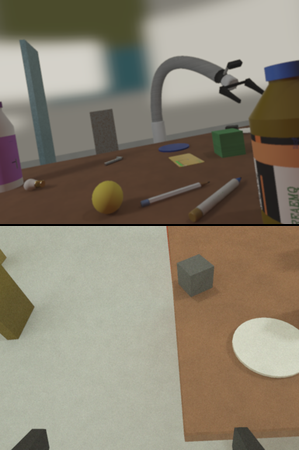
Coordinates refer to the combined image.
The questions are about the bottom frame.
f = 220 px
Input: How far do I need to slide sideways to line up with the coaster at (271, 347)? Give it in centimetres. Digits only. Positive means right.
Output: 15
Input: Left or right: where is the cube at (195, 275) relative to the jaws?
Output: right
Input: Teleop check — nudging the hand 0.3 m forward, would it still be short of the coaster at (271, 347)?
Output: no
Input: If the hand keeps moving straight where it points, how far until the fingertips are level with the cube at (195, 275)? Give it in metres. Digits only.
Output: 0.22
